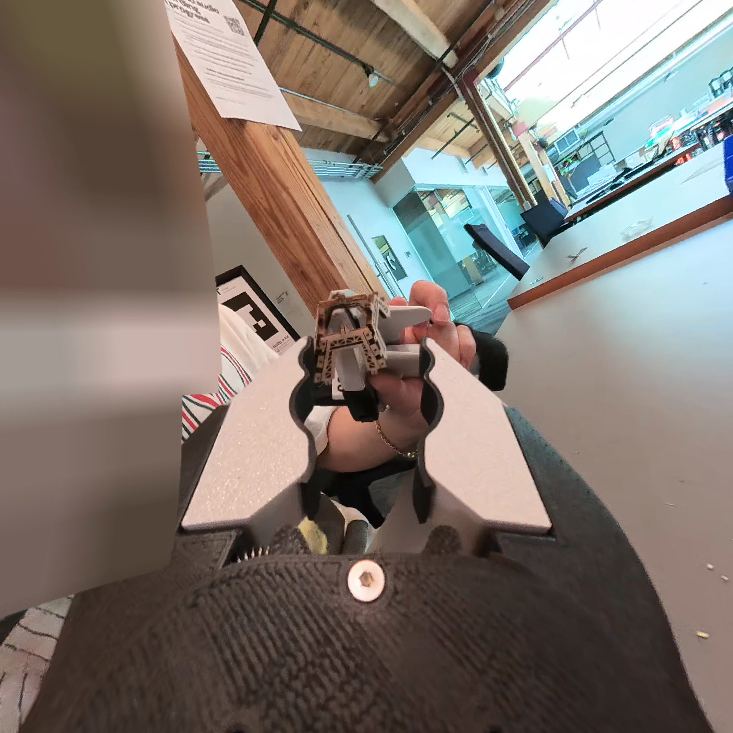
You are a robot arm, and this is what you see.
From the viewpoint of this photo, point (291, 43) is 2.83 meters away.
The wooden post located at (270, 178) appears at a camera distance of 0.81 meters.
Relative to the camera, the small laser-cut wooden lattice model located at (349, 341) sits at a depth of 0.13 meters.
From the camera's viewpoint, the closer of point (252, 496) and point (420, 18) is point (252, 496).
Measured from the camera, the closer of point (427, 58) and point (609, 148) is point (427, 58).
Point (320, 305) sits 0.14 meters from the camera.
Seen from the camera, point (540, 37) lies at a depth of 4.25 meters.
